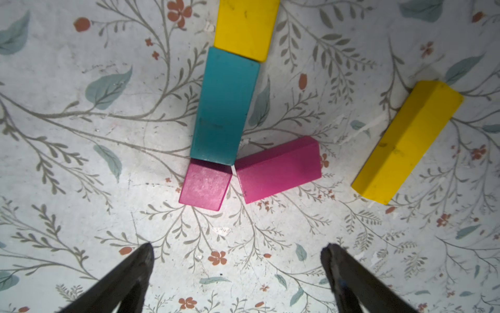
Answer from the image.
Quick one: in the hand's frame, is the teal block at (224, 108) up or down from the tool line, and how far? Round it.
You need 6cm up.

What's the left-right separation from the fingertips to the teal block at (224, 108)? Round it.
From here, 1cm left.

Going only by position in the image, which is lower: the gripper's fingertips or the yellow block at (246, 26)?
In the image, the gripper's fingertips appear lower than the yellow block at (246, 26).

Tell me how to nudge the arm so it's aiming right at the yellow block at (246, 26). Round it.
About 0cm right and 10cm up.

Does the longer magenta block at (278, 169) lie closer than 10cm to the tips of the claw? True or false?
true

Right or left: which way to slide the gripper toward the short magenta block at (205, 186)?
Should be left.

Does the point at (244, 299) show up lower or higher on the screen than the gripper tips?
In the picture, the point at (244, 299) appears lower than the gripper tips.

